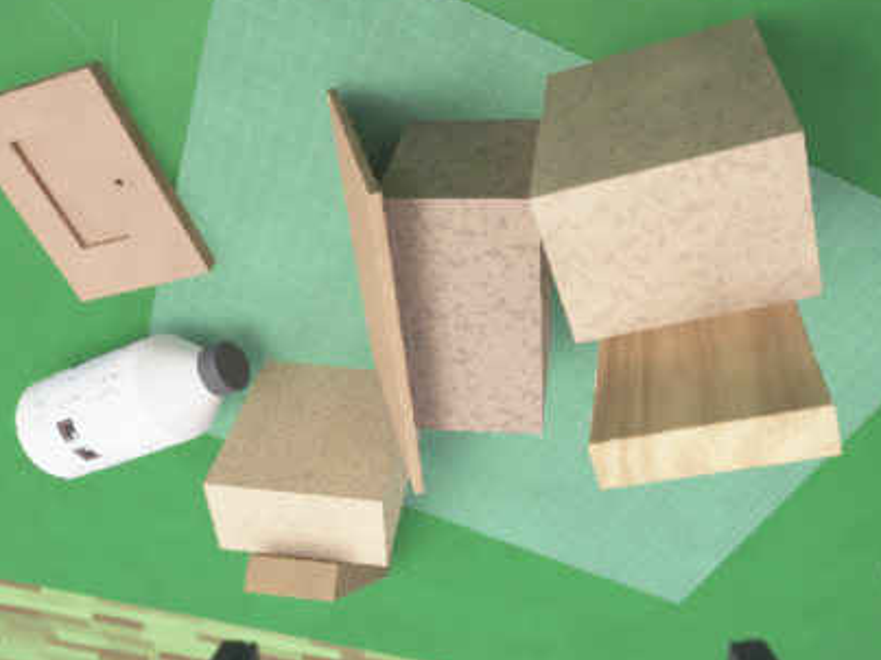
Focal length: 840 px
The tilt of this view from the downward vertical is 38 degrees.
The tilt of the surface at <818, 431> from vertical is 80 degrees.
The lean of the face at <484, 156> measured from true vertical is 0 degrees.
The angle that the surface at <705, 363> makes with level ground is 80 degrees.
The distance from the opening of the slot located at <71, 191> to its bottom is 0.6 cm.
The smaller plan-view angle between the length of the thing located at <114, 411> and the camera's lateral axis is 28 degrees.
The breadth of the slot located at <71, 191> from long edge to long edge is 3.2 cm.
